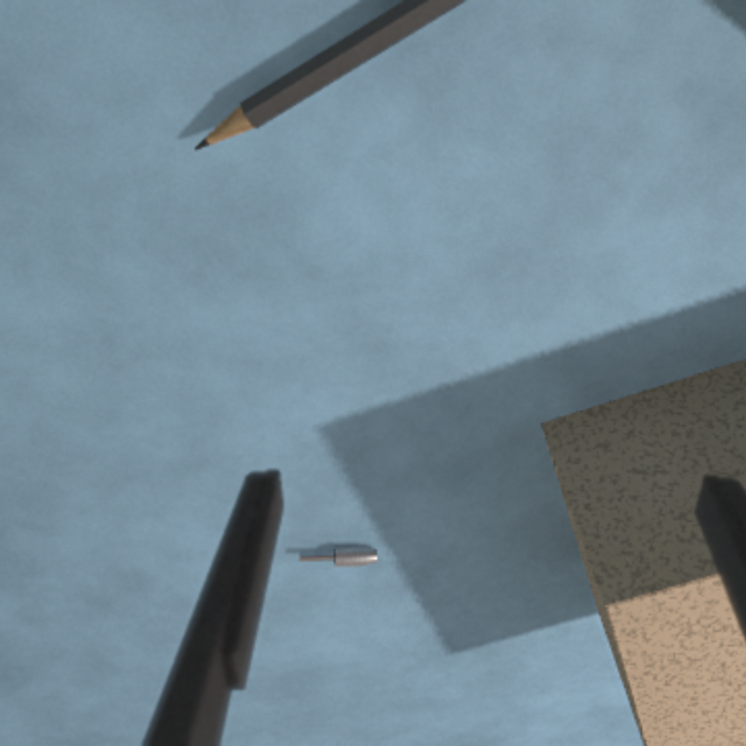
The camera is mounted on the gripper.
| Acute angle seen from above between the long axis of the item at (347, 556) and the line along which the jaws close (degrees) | 7 |
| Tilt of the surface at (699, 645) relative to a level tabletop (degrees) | 0 |
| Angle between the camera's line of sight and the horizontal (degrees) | 50 |
